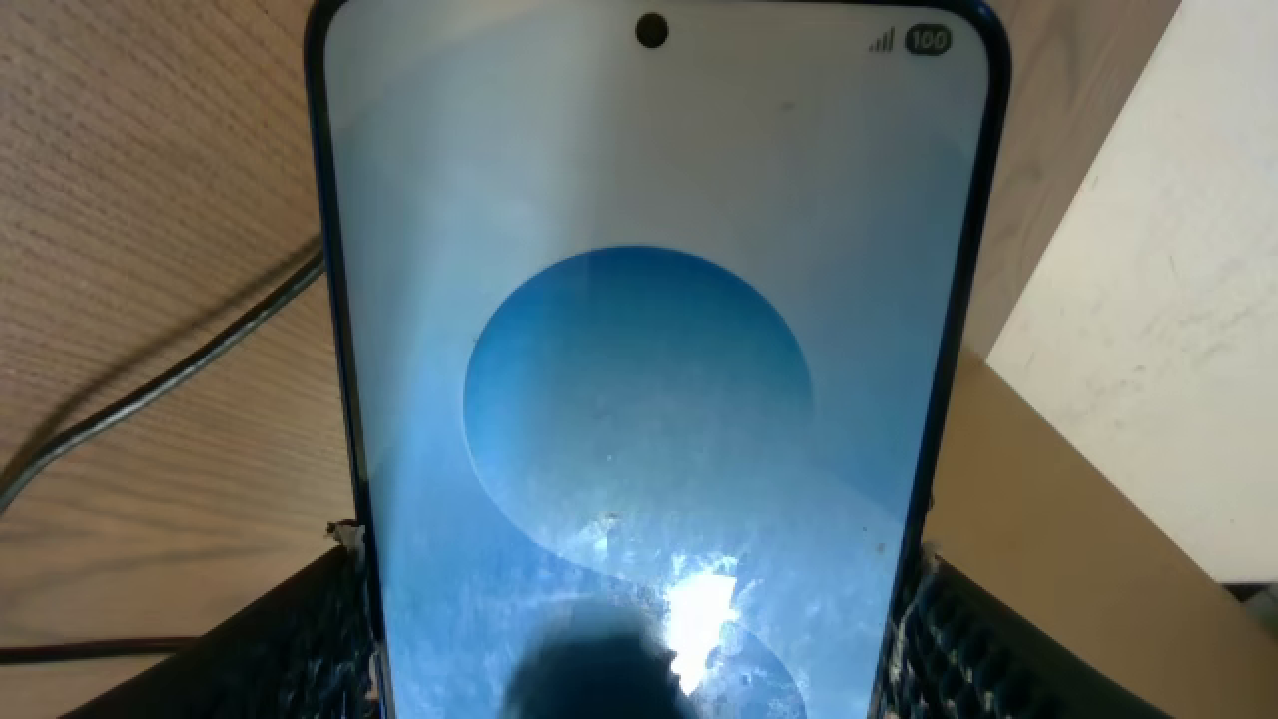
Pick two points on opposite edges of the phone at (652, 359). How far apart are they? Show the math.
Real size ~ 7.6 cm
Endpoints: (340, 359), (955, 359)
Size in the image = 955 - 340 = 615 px
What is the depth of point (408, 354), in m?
0.080
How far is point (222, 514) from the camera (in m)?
0.246
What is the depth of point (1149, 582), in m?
0.732
